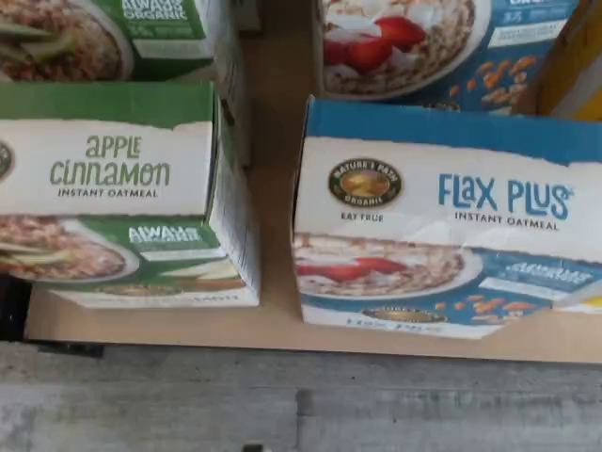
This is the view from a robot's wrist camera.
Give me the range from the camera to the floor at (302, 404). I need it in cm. Approximately 47.7cm.
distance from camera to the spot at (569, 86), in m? Approximately 0.399m.
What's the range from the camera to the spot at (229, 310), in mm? Approximately 421mm.
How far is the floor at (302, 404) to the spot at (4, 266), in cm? Approximately 27.3cm.
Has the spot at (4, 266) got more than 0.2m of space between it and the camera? Yes.
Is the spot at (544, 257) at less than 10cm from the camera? No.
